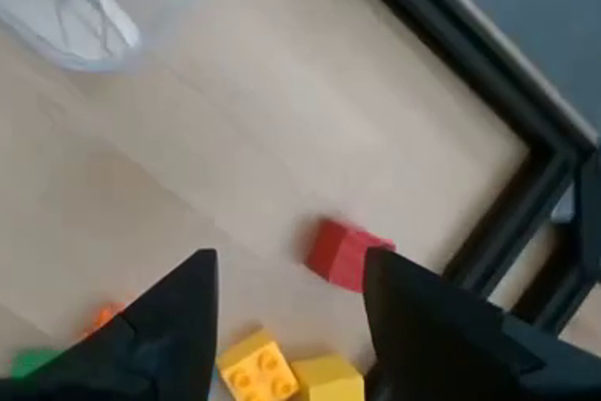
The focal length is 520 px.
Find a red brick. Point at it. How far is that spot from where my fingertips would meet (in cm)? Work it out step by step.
Where the fingertips would meet: at (292, 283), depth ≈ 10.9 cm
Red brick: at (344, 252), depth ≈ 25.7 cm
Ahead = object depth - fingertip depth = 25.7 - 10.9 = 14.8 cm
Right of the fingertips ≈ 4.0 cm
Down from the fingertips ≈ 1.0 cm
Total distance = √(ahead² + right² + down²) = √(14.8² + 4.0² + 1.0²) = 15.4 cm
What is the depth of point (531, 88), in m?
0.282
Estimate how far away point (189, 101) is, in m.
0.260
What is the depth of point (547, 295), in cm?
31.0
